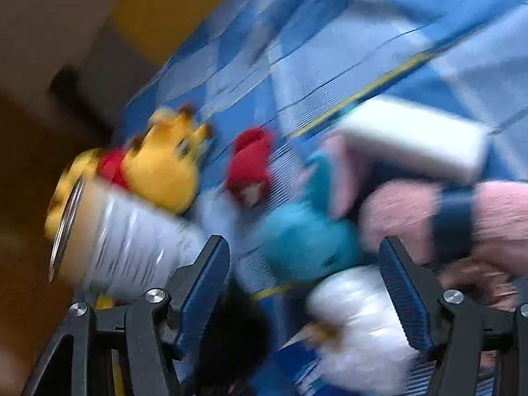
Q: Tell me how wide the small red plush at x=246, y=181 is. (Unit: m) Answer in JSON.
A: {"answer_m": 0.042}
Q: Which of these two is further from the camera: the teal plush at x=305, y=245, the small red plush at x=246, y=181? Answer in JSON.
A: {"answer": "small red plush"}
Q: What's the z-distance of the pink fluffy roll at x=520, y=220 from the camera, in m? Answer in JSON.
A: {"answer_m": 0.109}
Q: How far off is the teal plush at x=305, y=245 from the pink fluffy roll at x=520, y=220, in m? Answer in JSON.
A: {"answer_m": 0.124}
